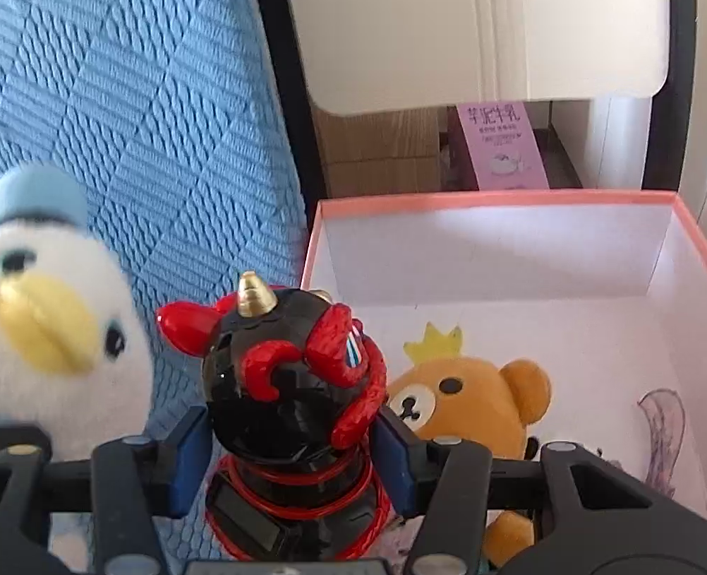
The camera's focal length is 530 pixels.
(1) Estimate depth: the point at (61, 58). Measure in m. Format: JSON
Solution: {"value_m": 0.301}
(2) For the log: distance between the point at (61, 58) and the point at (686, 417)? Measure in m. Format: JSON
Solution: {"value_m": 0.536}
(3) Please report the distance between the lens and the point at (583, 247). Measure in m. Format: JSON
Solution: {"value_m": 0.415}
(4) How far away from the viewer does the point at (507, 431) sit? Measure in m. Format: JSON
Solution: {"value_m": 0.284}
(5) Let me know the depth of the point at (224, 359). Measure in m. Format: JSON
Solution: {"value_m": 0.111}
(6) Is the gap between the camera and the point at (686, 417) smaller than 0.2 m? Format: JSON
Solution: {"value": false}
